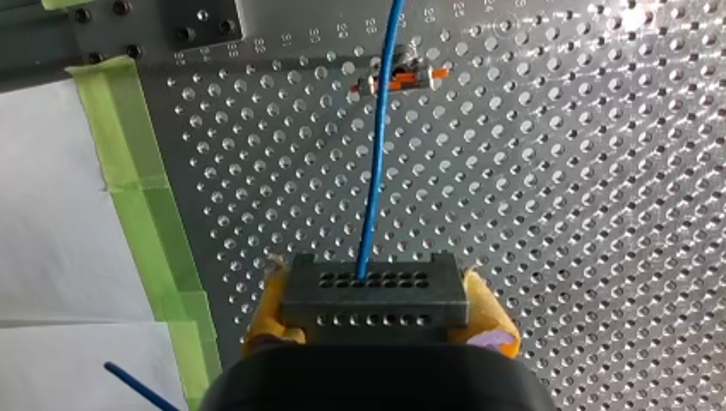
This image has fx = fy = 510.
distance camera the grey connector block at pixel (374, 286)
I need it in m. The camera is 0.122 m from the grey connector block at pixel (374, 286).
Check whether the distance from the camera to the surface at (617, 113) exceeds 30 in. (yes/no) No
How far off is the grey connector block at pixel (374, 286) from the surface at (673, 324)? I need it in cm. They're about 38.7 cm apart.
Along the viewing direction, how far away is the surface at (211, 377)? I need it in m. Estimated at 0.467 m.
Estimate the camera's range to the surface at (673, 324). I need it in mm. It's 414 mm away.
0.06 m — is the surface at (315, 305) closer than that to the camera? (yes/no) No
